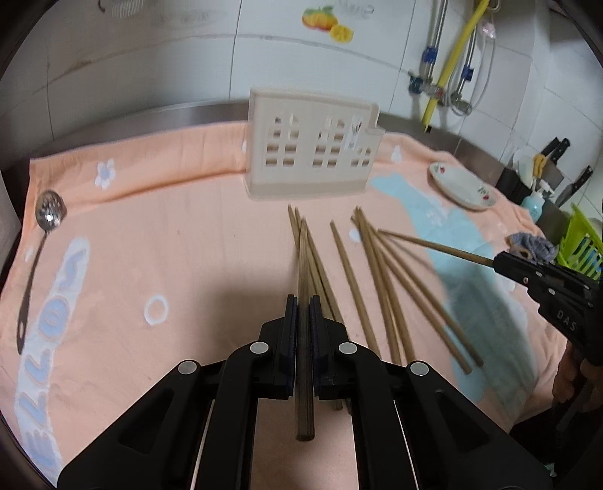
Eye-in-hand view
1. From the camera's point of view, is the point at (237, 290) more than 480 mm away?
Nope
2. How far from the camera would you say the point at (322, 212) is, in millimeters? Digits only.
306
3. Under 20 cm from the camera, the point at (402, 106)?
Nope
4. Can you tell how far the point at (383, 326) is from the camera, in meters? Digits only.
0.193
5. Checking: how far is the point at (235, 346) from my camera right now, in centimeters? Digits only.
16.1
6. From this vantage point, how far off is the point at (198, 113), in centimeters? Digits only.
27.3
